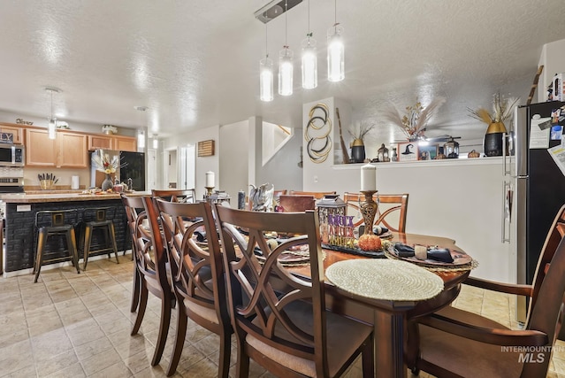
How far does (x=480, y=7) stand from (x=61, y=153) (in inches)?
271

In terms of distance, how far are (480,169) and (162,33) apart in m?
3.49

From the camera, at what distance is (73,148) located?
5.50 meters

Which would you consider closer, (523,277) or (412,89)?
(523,277)

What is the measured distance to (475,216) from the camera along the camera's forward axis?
2.95 m

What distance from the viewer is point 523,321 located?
1984mm

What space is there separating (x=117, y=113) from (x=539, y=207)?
20.4ft

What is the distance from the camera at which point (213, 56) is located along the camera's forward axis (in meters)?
2.79

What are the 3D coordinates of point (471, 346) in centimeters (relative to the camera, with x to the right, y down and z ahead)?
(74, 61, 103)

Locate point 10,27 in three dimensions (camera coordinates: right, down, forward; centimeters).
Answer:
(-229, -135, 221)

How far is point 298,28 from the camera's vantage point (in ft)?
7.54

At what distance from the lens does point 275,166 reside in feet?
20.4

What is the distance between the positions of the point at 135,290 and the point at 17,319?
99 centimetres

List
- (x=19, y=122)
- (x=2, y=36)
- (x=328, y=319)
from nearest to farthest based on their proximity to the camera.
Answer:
(x=328, y=319), (x=2, y=36), (x=19, y=122)

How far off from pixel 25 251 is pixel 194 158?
4327 mm

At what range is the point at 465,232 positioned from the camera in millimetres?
3003

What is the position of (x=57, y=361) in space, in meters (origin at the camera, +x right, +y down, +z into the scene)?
(-1.35, 1.04, 1.58)

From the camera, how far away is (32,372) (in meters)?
1.50

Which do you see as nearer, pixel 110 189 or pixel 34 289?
pixel 34 289

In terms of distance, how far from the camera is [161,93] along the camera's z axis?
3952 millimetres

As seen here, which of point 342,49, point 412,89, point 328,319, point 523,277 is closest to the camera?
point 328,319

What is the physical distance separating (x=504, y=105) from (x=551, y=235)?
2.80 metres

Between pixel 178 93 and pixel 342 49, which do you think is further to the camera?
pixel 178 93
